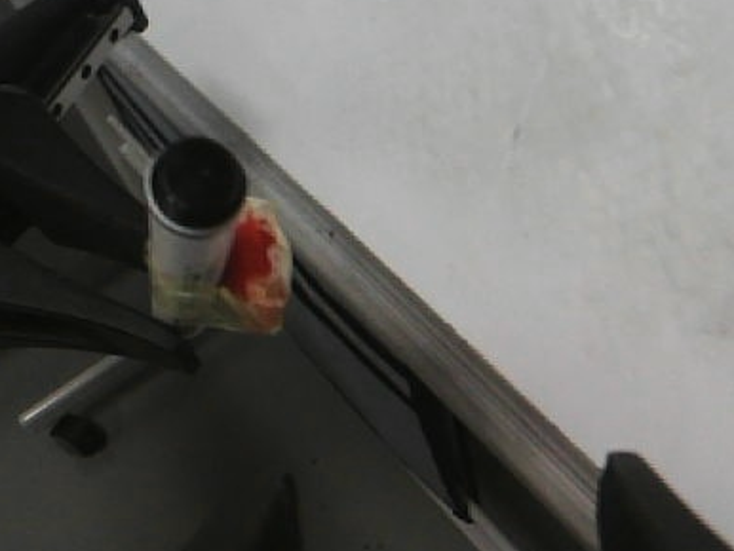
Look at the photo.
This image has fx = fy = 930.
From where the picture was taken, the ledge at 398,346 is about 299 mm away.
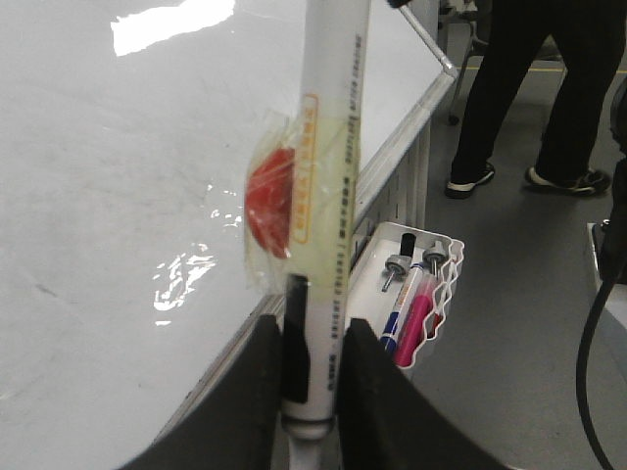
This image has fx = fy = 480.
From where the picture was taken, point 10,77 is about 200 mm away.
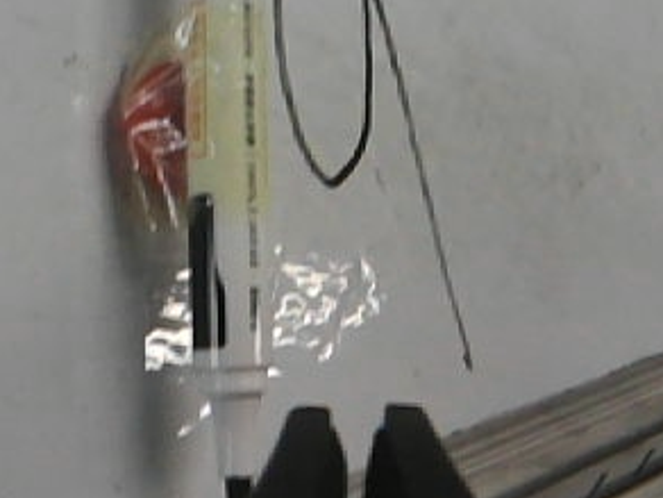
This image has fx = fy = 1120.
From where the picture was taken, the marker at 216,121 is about 209 mm away.
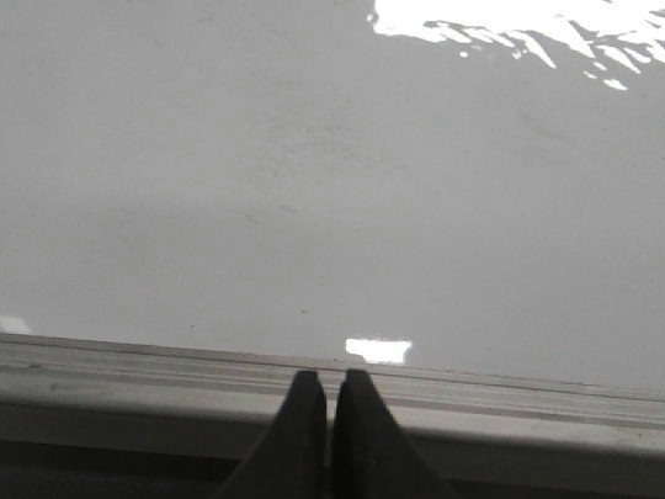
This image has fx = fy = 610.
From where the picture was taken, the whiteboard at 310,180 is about 190 mm away.
